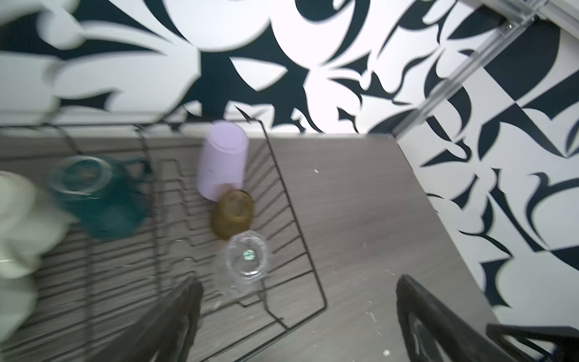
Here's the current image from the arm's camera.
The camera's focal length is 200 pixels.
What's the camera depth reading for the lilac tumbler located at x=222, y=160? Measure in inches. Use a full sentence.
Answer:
From the look of it, the lilac tumbler located at x=222, y=160 is 12.0 in from the camera.
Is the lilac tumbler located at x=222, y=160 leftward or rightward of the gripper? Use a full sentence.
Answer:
To line up with the lilac tumbler located at x=222, y=160, the gripper must shift left.
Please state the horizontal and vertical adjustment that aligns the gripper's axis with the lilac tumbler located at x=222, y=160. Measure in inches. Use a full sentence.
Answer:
To center the lilac tumbler located at x=222, y=160 on the tool axis, the gripper moves 4.3 in to the left and 1.2 in down.
